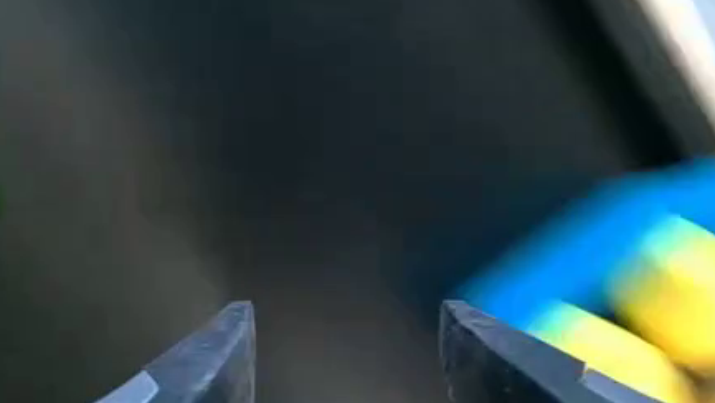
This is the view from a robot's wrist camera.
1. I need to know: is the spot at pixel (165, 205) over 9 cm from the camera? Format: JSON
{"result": true}
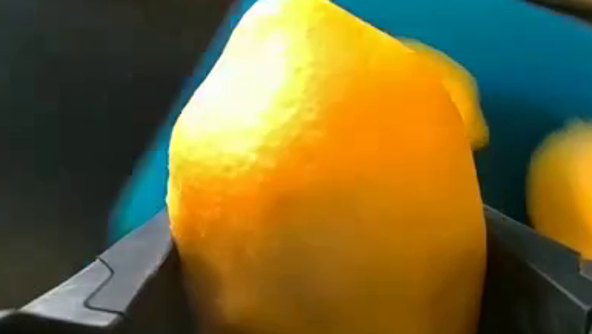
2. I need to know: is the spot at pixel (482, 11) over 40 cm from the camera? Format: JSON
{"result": false}
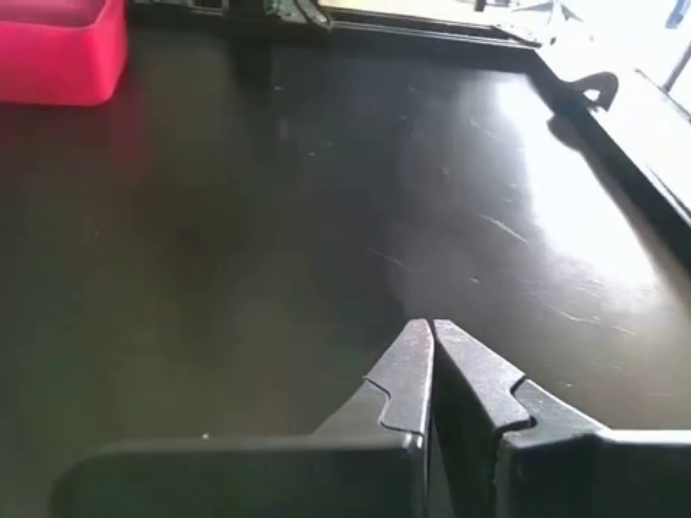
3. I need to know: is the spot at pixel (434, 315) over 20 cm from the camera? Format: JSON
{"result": true}
